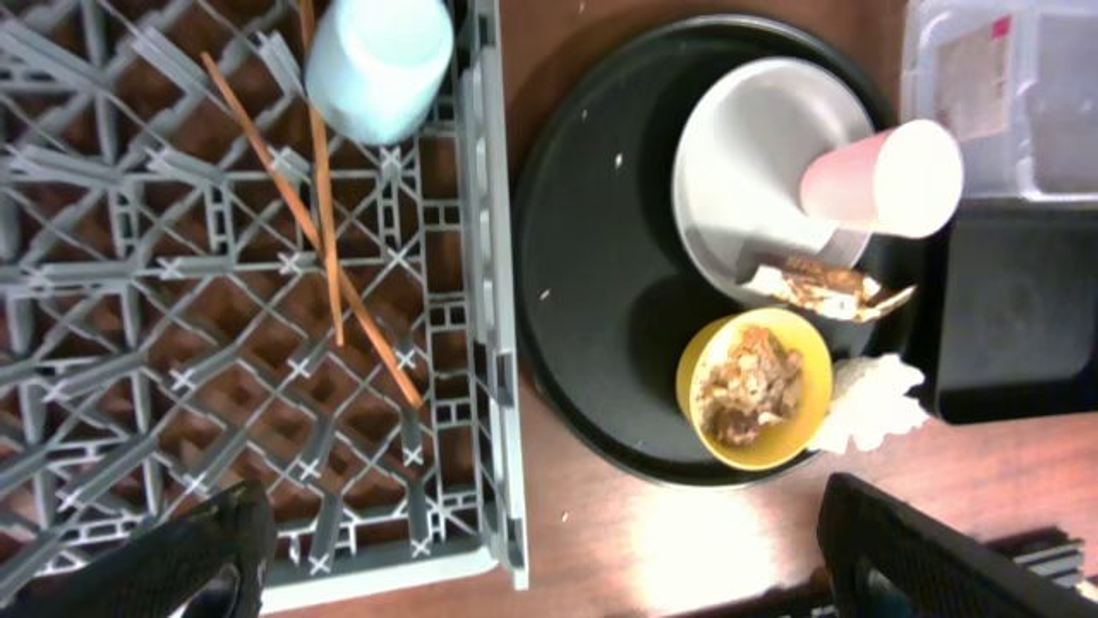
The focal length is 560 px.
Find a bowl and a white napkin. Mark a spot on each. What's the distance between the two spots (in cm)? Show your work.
Bowl: pixel (783, 438), depth: about 42.7 cm
White napkin: pixel (875, 411), depth: about 40.1 cm
Gap across the image: about 6.2 cm
Depth gap = 42.7 - 40.1 = 2.6 cm
Total distance = sqrt(gap across the image^2 + depth gap^2) = sqrt(6.2^2 + 2.6^2) = 6.7 cm
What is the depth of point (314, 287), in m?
0.358
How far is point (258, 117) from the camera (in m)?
0.330
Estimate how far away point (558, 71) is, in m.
0.397
